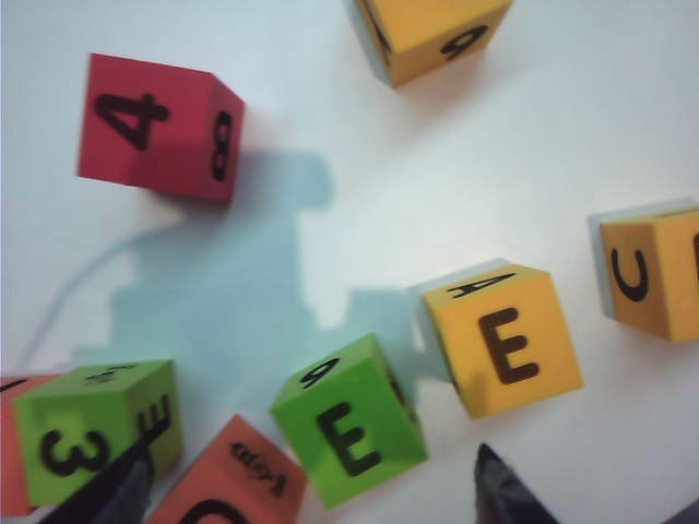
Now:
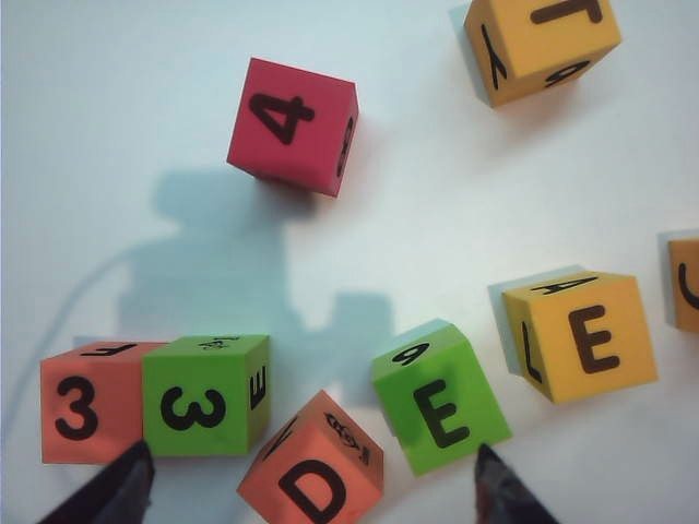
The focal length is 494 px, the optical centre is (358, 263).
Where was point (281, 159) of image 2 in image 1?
[140, 169]
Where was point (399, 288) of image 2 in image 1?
[310, 296]
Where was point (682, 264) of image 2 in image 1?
[613, 250]
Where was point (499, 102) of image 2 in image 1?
[398, 80]
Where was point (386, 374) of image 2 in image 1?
[285, 400]
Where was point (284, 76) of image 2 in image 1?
[133, 73]
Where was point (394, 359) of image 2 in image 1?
[303, 379]
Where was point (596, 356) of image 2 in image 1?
[513, 364]
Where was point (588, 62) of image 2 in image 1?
[484, 28]
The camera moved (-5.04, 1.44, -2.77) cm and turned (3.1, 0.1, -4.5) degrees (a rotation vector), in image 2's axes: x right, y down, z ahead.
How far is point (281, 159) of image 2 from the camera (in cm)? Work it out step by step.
In image 1: (140, 169)
Lens distortion: small
Corrected for the turn = (140, 169) rotated by (-3.1, -0.1, 4.5) degrees = (148, 180)
Shift in x = 148 - 281 = -133 px
Pixels from centre = 148 - 358 = -210 px
Depth = (focal length × move right - pixels from centre × move ahead) / shift = (494 × (-5.04) - (-210) × (-2.77)) / (-133) = (-2489.76 - 581.7) / (-133) = -3071.46 / (-133) = 23.1 cm
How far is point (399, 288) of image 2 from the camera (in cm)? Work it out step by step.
In image 1: (310, 296)
Lens distortion: small
Corrected for the turn = (310, 296) rotated by (-3.1, -0.1, 4.5) degrees = (305, 319)
Shift in x = 305 - 399 = -94 px
Pixels from centre = 305 - 358 = -53 px
Depth = (focal length × move right - pixels from centre × move ahead) / shift = (494 × (-5.04) - (-53) × (-2.77)) / (-94) = (-2489.76 - 146.81) / (-94) = -2636.57 / (-94) = 28.0 cm
